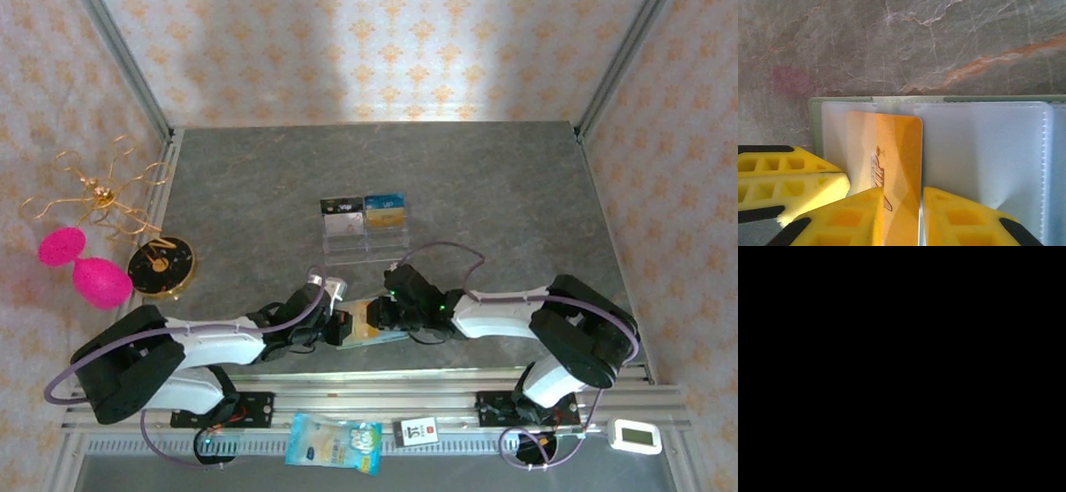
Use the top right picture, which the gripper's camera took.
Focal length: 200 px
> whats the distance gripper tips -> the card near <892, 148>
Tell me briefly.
That's about 2.3 centimetres.
